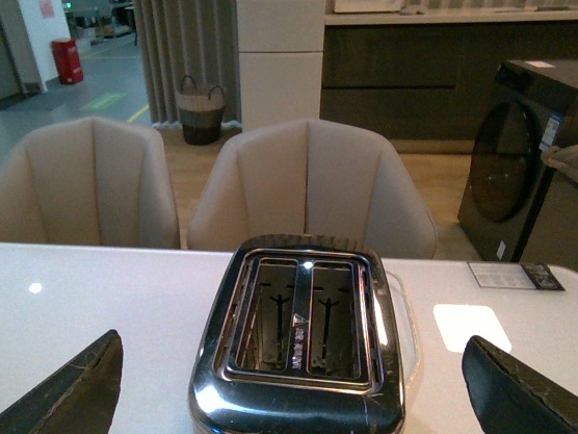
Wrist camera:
> Given the gripper's current pointing direction, how far ahead of the fingertips is the toaster located at 299,354?
Roughly 155 millimetres.
> Compared with the jaws, is the toaster located at 299,354 on the left or the right?
Hmm, right.
> Self-check: in my camera frame, up or down to aim at the toaster located at 299,354?
Down.
